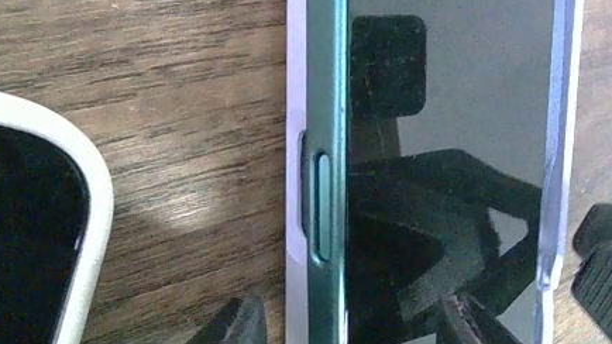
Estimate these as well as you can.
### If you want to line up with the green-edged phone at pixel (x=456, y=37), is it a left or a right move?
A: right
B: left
A

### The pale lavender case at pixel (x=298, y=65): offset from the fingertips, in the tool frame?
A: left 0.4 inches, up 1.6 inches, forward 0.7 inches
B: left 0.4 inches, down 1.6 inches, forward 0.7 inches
A

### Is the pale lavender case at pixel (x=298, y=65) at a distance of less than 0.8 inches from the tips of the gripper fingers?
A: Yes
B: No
B

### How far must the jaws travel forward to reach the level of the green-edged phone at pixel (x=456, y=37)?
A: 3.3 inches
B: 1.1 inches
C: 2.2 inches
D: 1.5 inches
B

